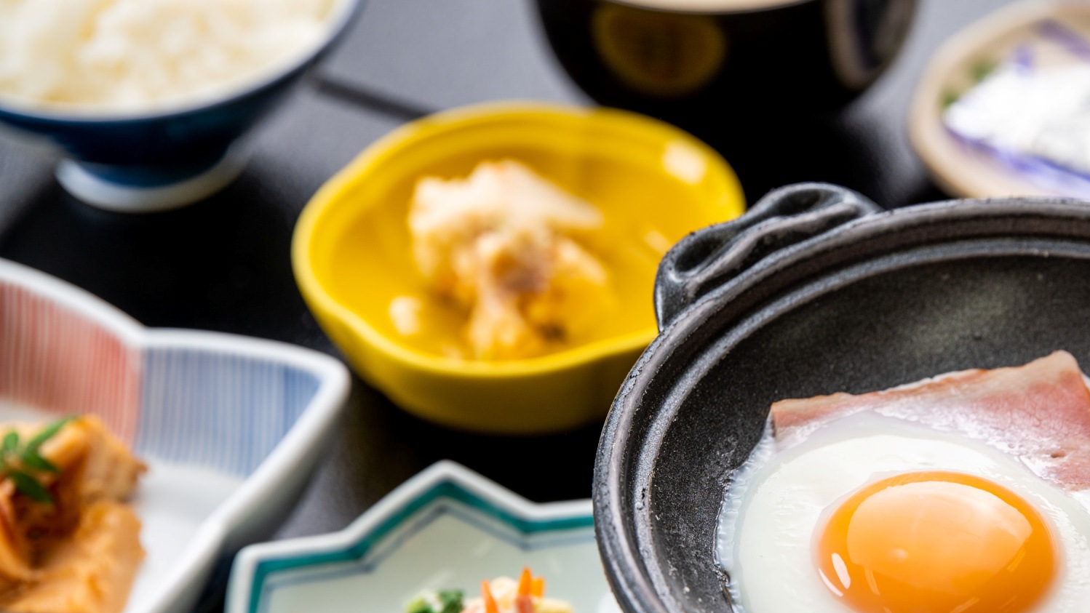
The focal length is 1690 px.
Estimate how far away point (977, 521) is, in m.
0.324
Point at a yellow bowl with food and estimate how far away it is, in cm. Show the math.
Location: (454, 322)
Endpoints: (319, 322), (733, 182)
Size in the image = √((733 − 319)² + (322 − 182)²) = 437 px
Real size ≈ 12.1 cm
Depth = focal length × real size / size in the image = 1690 × 12.1 / 437 = 46.8 cm
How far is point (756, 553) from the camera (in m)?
0.323
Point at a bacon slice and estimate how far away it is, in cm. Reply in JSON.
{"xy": [988, 415], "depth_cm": 34.2}
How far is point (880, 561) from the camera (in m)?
0.321
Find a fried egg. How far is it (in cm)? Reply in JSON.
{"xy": [992, 574], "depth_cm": 31.7}
